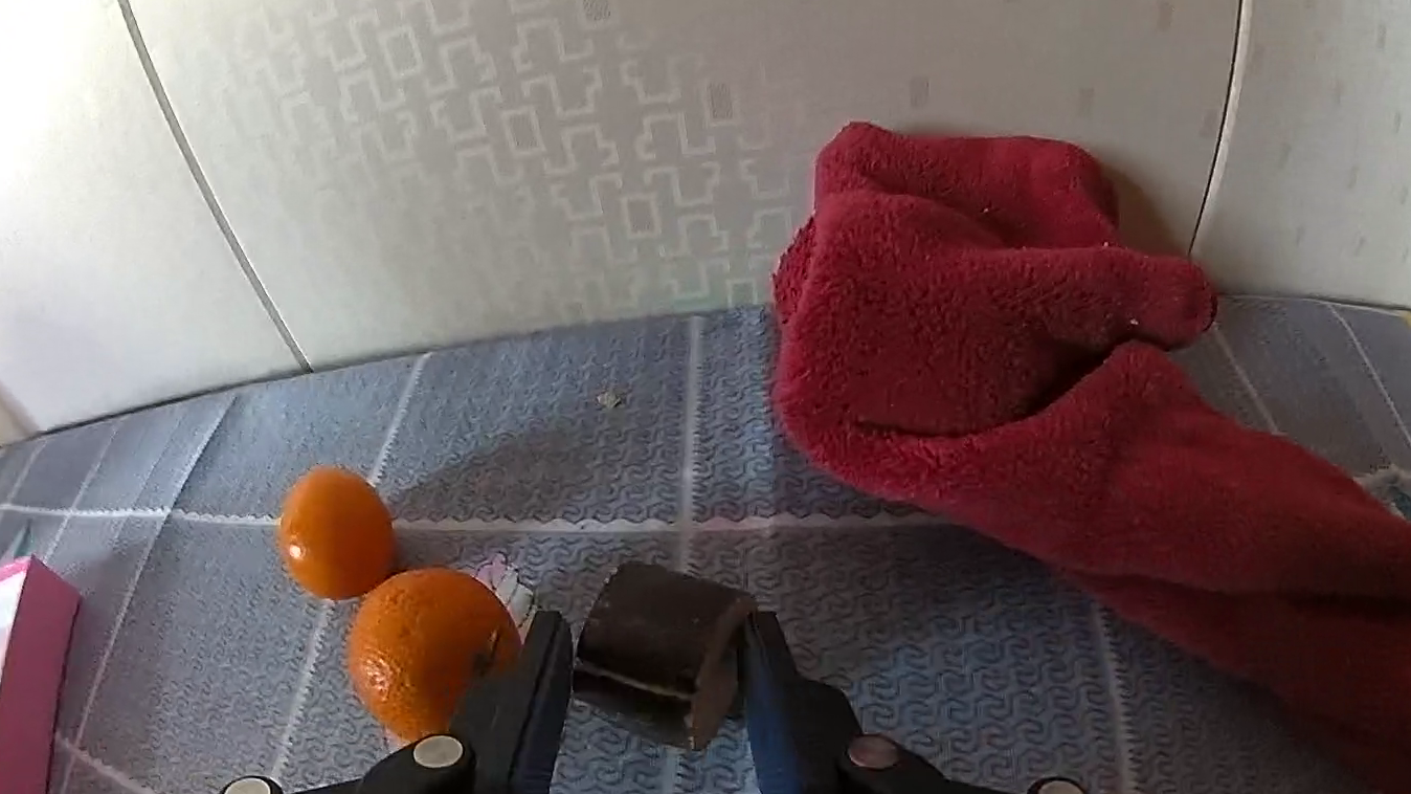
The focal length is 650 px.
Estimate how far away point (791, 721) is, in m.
0.085
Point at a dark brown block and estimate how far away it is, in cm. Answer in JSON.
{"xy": [662, 660], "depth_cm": 11.0}
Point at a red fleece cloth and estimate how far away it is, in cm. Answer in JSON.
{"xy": [1083, 406], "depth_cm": 10.9}
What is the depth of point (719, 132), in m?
0.183
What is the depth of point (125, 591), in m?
0.187
